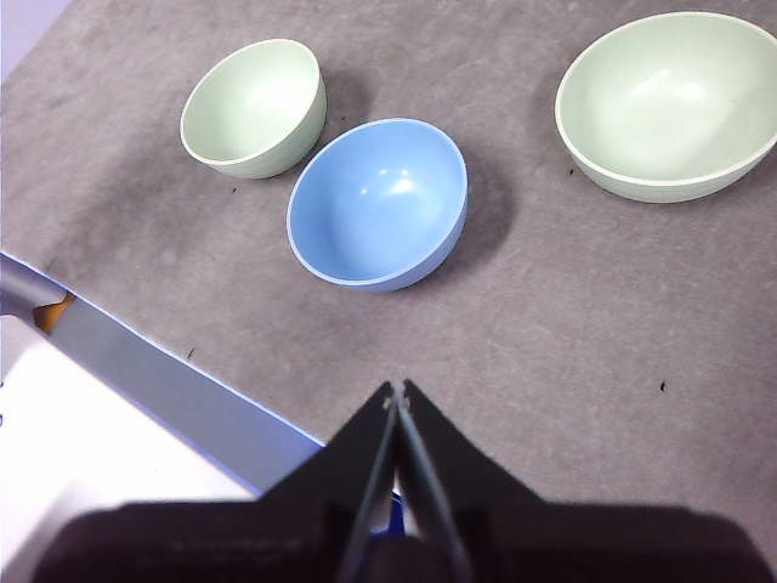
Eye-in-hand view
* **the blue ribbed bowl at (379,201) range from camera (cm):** 44.1
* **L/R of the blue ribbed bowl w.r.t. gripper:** left
